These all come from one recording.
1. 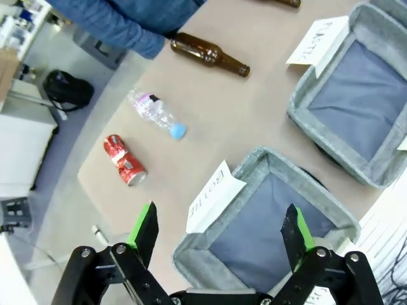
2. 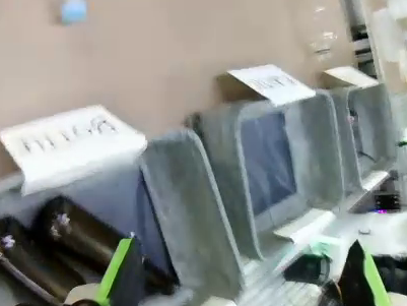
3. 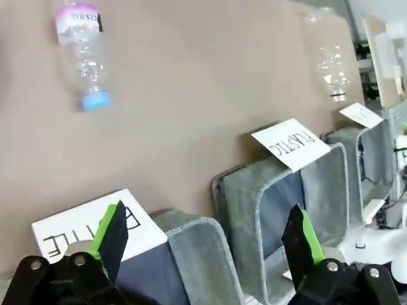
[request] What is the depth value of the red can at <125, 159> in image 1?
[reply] Roughly 51.1 centimeters
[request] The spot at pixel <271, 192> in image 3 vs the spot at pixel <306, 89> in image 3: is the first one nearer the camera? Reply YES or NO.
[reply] YES
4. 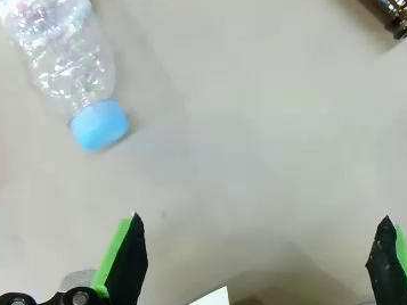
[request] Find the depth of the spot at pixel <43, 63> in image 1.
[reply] Roughly 245.6 centimeters
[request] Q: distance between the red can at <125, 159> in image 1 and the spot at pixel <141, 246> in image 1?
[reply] Roughly 42.9 centimeters
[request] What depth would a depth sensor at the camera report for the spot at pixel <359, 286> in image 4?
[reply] Roughly 22.6 centimeters
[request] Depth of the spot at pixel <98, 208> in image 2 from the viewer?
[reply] Roughly 42.9 centimeters
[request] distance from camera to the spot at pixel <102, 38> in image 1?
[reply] Roughly 52.4 centimeters
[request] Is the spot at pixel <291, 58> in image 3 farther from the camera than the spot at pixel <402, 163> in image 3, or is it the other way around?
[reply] The spot at pixel <402, 163> in image 3
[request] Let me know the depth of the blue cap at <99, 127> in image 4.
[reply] Roughly 22.4 centimeters
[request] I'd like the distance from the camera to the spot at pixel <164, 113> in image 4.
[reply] Roughly 25.5 centimeters
